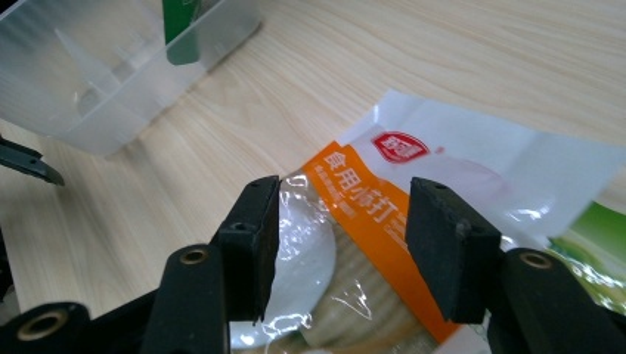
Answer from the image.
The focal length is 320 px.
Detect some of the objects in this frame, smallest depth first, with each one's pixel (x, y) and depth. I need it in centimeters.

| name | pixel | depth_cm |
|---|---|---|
| orange and clear food package | [347, 280] | 15.1 |
| green package | [594, 250] | 15.4 |
| clear plastic container | [89, 75] | 36.0 |

